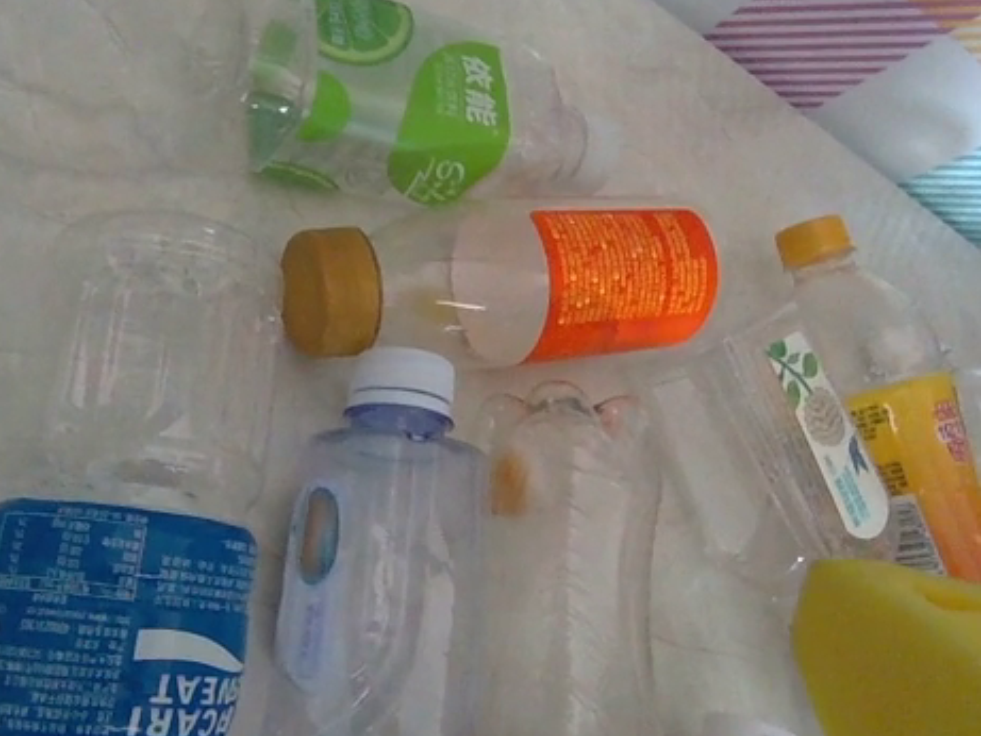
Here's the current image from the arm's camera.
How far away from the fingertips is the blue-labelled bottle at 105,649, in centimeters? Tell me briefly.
The blue-labelled bottle at 105,649 is located 9.5 centimeters from the end effector's fingertips.
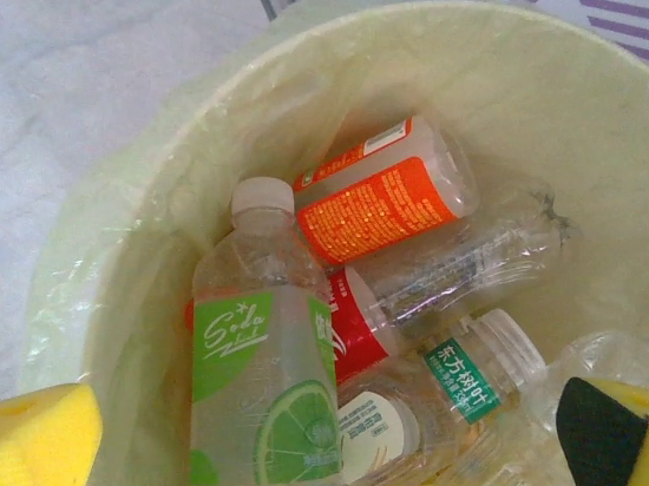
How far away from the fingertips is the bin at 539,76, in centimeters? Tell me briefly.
The bin at 539,76 is located 17.3 centimeters from the end effector's fingertips.
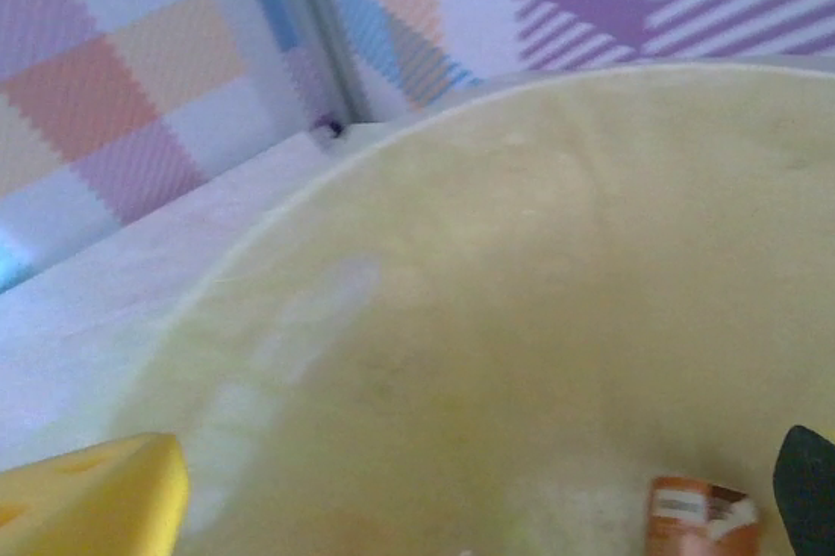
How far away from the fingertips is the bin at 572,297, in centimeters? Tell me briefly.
The bin at 572,297 is located 14.8 centimeters from the end effector's fingertips.
